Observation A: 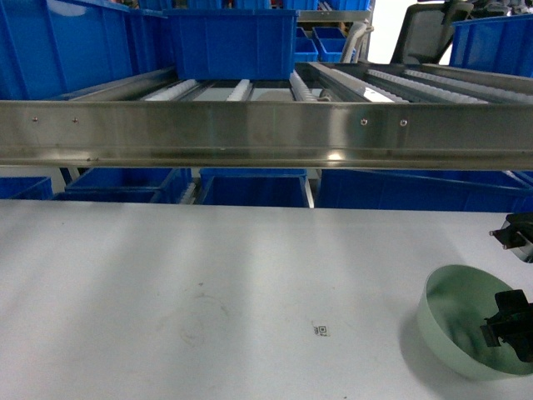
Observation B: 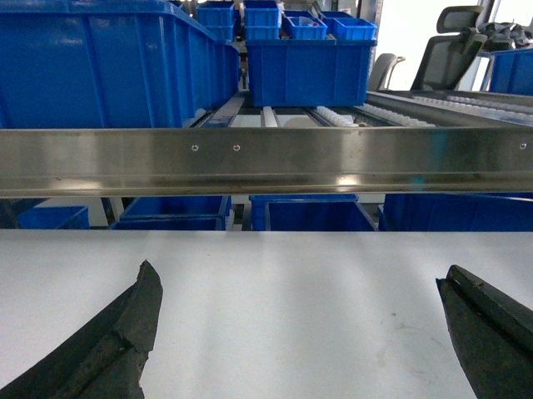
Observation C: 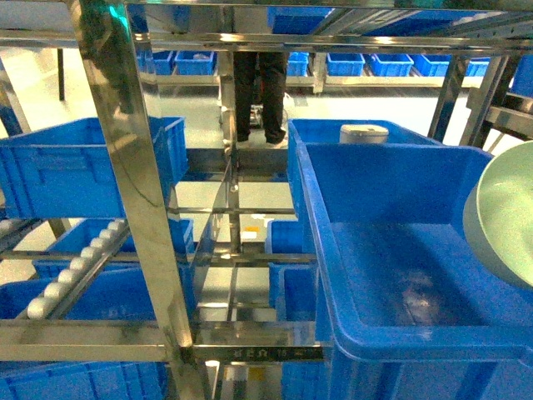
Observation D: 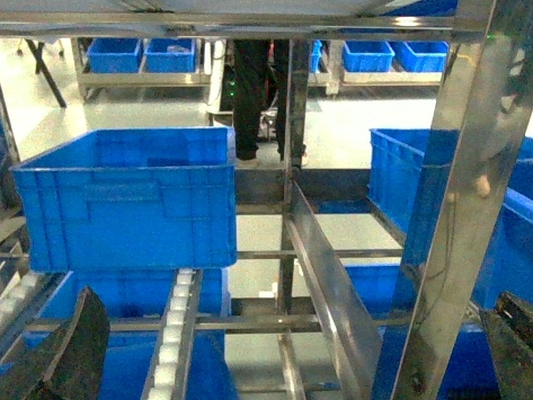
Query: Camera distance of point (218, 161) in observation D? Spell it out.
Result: One hundred nine centimetres.
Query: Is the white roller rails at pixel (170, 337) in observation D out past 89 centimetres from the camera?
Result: No.
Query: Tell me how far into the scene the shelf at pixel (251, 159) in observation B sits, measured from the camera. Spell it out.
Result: Forty-eight centimetres.
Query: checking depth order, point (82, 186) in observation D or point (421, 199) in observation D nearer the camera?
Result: Point (421, 199) in observation D.
